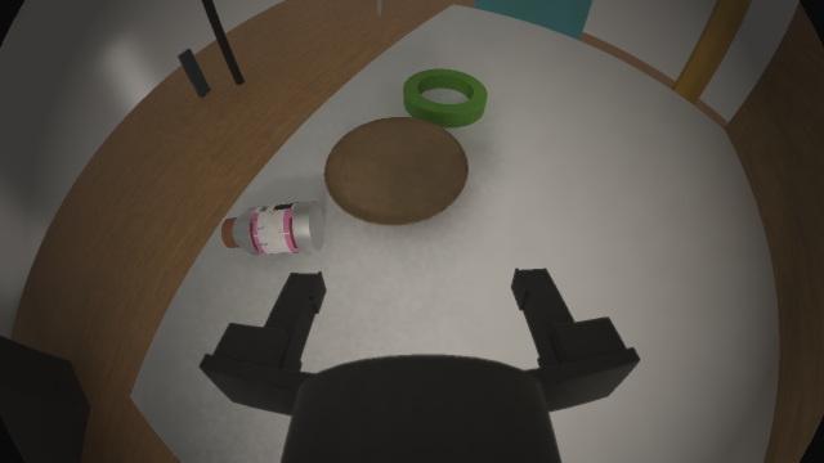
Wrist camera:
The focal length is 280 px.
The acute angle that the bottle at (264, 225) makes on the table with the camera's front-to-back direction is 86°.
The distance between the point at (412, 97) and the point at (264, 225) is 0.24m.
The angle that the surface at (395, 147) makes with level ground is 0°.
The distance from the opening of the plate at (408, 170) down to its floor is 0.01m.
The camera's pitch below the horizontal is 62°.
